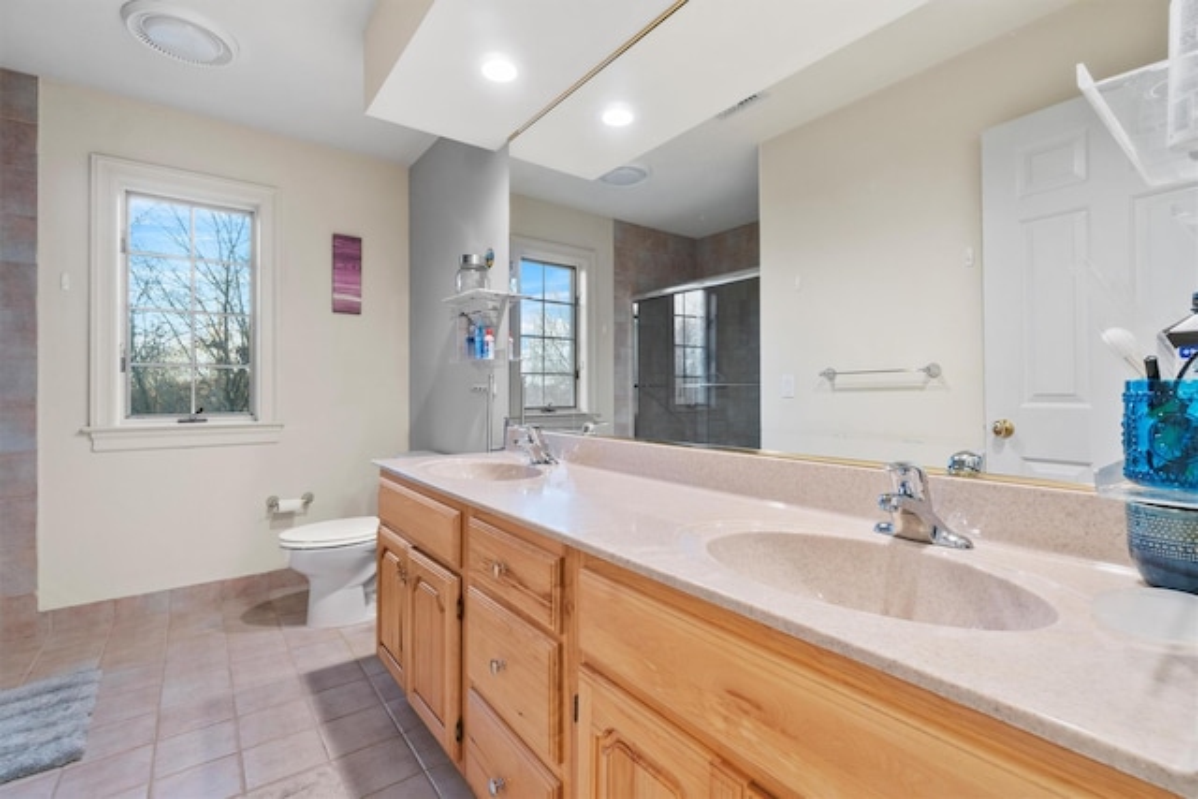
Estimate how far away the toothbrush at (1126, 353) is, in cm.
76.9
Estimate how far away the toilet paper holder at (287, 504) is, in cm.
278.1
